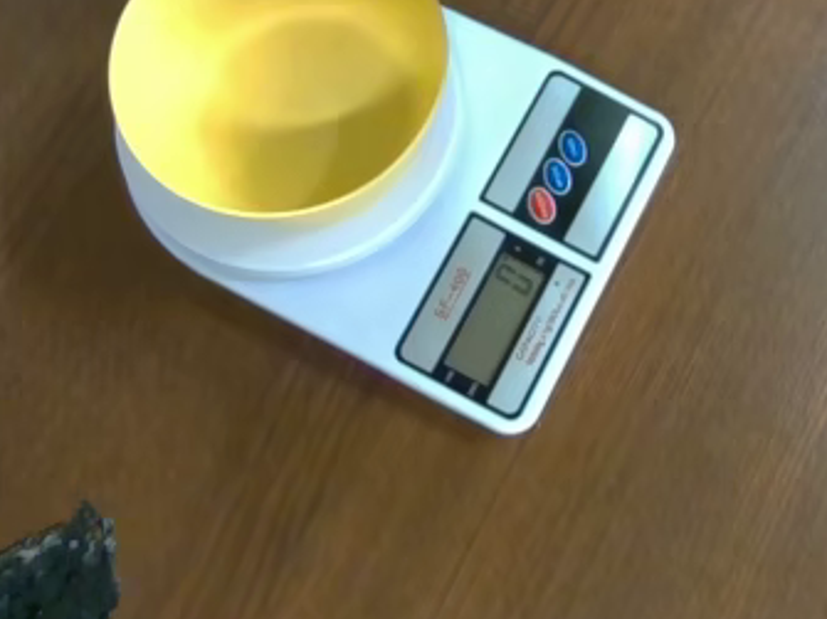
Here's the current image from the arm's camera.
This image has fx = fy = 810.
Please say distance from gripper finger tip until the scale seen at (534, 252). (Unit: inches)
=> 9.5 in
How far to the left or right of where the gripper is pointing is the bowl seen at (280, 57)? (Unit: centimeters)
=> left by 8.9 cm
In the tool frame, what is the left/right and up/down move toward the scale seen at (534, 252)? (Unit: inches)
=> right by 0.6 in; down by 2.3 in
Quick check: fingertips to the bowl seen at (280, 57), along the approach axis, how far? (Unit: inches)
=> 10.4 in
